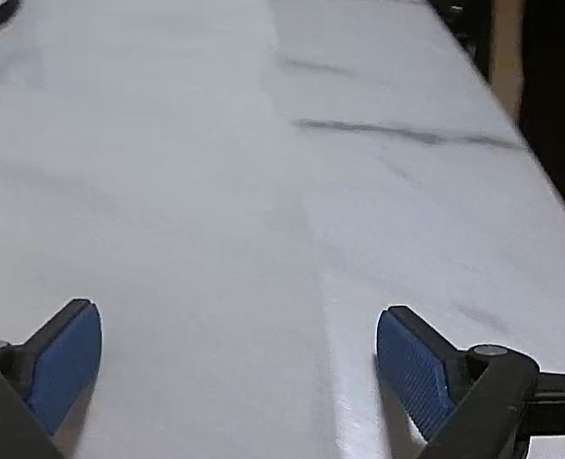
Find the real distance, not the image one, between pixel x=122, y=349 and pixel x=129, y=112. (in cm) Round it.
They're about 13 cm apart.
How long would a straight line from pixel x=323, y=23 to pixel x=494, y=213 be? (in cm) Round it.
Approximately 18 cm.
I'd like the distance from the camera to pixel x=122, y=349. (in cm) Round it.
Maybe 17 cm.
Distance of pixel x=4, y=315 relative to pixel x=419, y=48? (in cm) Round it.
Estimated: 26 cm.
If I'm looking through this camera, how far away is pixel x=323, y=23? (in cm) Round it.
36 cm from the camera.
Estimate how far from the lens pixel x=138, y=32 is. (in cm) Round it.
The depth is 33 cm.
